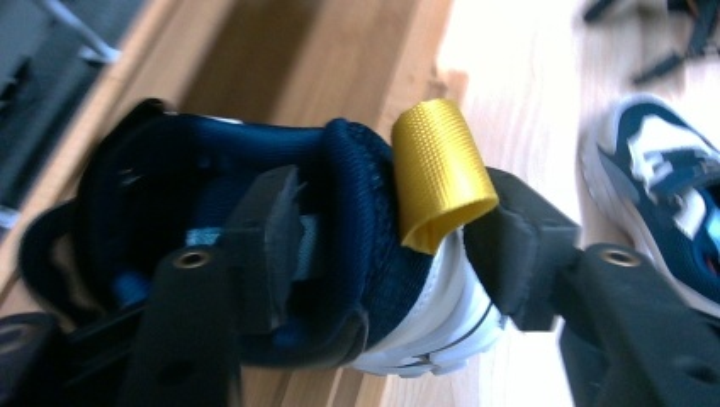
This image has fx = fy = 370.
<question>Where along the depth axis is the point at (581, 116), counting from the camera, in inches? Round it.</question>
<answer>Roughly 15 inches.</answer>
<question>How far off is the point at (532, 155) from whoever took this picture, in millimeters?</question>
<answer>Its depth is about 371 millimeters.</answer>
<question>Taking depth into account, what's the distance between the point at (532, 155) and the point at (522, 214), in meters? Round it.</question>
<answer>It's about 0.33 meters.</answer>
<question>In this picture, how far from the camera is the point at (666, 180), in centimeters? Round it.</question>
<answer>Roughly 26 centimeters from the viewpoint.</answer>
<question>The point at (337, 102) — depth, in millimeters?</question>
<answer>224 millimeters from the camera.</answer>
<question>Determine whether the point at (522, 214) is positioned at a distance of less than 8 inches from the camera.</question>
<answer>yes</answer>
